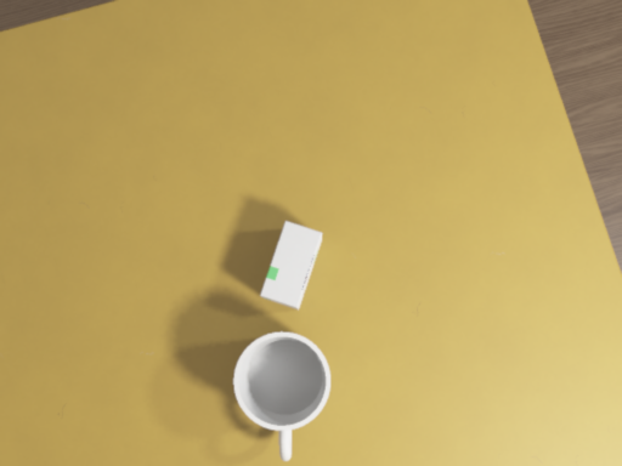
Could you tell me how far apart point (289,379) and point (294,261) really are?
about 0.122 m

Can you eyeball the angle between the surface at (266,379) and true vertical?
about 90°

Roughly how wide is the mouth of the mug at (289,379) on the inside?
about 0.079 m

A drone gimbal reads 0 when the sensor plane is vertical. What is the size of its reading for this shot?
about 82°

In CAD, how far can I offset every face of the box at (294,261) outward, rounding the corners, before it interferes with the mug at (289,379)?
about 0.025 m

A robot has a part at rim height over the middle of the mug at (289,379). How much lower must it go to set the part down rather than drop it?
about 0.072 m

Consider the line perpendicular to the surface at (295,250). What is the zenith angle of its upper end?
about 0°

